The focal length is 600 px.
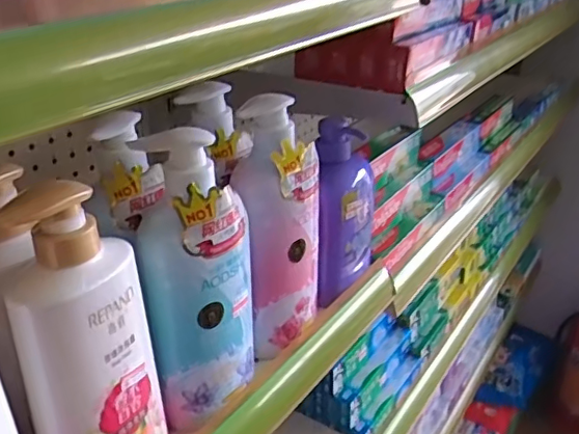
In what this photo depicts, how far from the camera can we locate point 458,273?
1166 mm

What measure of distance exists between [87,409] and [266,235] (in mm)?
195

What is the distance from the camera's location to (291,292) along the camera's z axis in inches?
20.85

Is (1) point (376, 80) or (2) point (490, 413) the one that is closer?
(1) point (376, 80)

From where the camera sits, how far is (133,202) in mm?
446

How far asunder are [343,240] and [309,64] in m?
0.201

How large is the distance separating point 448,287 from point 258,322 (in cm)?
69.7

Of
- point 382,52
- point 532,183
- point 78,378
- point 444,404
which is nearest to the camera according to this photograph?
point 78,378

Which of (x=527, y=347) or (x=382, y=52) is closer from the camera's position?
(x=382, y=52)

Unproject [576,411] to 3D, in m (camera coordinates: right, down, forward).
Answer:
(0.864, 0.586, 1.821)

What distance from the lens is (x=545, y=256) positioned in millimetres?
1916

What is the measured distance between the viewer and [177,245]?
0.403 m

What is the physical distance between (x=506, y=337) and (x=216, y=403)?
1.717 metres

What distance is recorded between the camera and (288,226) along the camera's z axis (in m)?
0.499

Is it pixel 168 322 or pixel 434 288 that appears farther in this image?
pixel 434 288

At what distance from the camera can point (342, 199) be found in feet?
1.927

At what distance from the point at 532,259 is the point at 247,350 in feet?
5.472

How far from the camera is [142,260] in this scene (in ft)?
1.352

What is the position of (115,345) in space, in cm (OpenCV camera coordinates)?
(-10.4, 7.7, 36.1)

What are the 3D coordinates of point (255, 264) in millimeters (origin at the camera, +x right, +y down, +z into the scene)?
(-28, 39, 503)

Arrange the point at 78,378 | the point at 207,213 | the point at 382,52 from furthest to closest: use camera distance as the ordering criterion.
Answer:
the point at 382,52 > the point at 207,213 > the point at 78,378

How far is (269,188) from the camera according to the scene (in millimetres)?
483

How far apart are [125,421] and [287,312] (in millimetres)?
190
